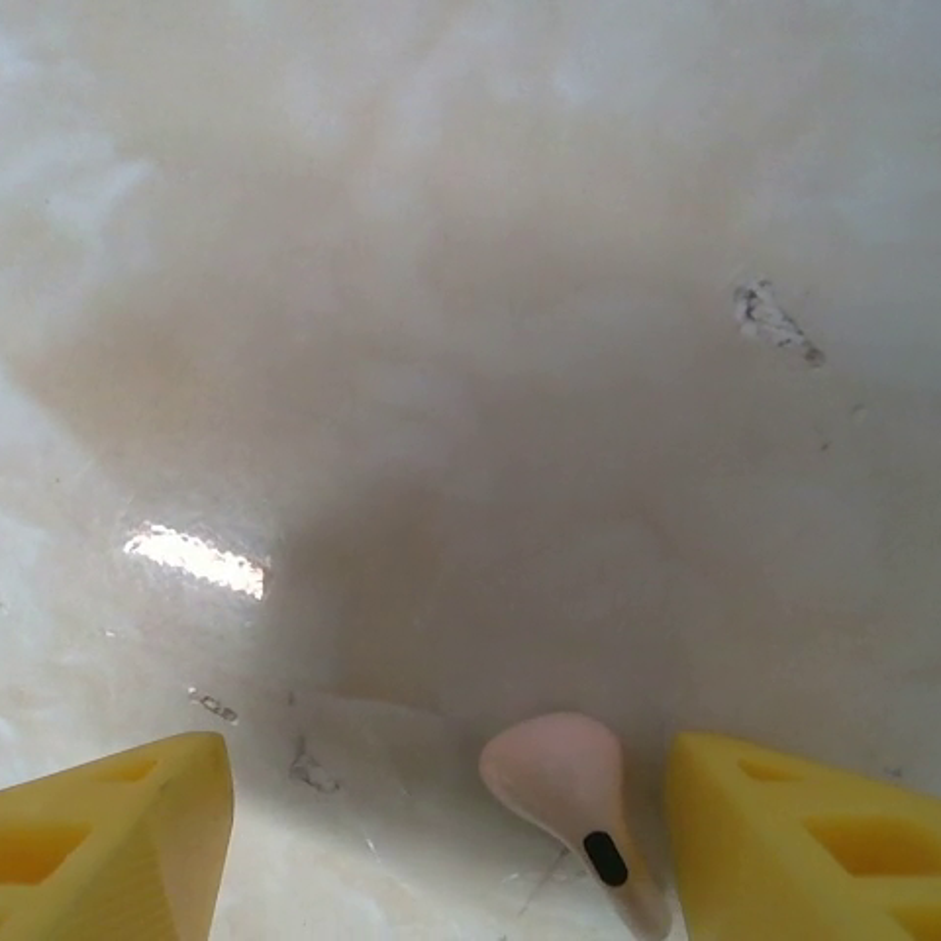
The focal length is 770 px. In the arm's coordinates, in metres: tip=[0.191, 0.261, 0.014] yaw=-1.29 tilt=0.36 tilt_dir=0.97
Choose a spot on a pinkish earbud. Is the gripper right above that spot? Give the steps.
Pinkish earbud: at (561, 783)
Going straight down, the gripper lands at: (458, 745)
Offset right in the picture ~ 0.014 m
Offset up in the picture ~ -0.002 m
Picture right, in the arm's axes = (cos(yaw), sin(yaw)) = (cos(-1.29), sin(-1.29)) = (0.277, -0.961)
Picture up, in the arm's axes = (-sin(yaw), cos(yaw)) = (0.961, 0.277)
Move = offset right * picture right + offset up * picture up = 0.014 * (0.277, -0.961) + (-0.002) * (0.961, 0.277) = (0.002, -0.014) m
New position = tip + move = (0.191, 0.261) + (0.002, -0.014) = (0.193, 0.247) m
Distance to move = sqrt(0.002**2 + (-0.014)**2) = 0.014 m
Lined up (within 0.02 m)? 0.014 < 0.02, so yes
